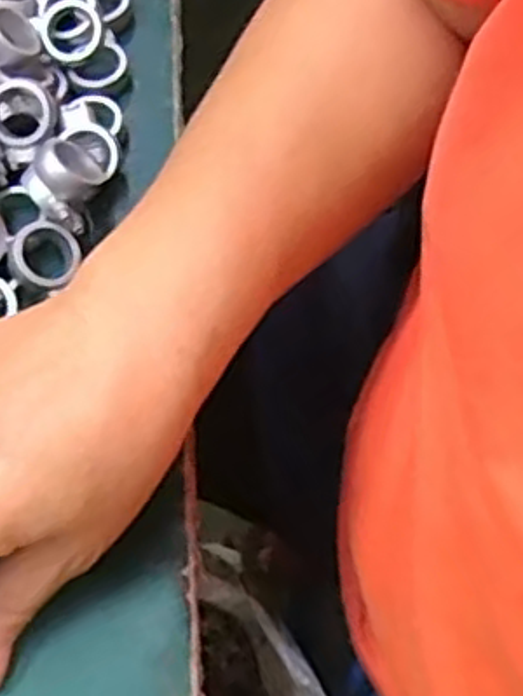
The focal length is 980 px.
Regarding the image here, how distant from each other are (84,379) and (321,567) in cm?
55.4

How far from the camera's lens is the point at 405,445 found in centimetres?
33.7

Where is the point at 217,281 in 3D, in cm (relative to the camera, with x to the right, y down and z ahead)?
(-1.3, -2.0, 28.8)

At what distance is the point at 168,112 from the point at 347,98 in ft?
0.35

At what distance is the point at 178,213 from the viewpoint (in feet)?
0.98

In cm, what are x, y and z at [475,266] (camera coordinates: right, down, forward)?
(5.6, -2.2, 26.8)

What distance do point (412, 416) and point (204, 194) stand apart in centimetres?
10.0

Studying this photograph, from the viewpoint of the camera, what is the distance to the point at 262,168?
303 millimetres

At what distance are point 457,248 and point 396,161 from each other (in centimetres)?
6.5

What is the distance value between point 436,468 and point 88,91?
0.654 ft

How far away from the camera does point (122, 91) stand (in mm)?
394

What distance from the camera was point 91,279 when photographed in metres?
0.29

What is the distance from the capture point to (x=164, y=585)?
320 mm

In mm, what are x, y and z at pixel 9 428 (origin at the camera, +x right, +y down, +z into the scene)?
(-68, 22, 264)

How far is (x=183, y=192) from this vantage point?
30.5 cm

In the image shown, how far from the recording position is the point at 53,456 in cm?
26.2

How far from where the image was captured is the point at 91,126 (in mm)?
370
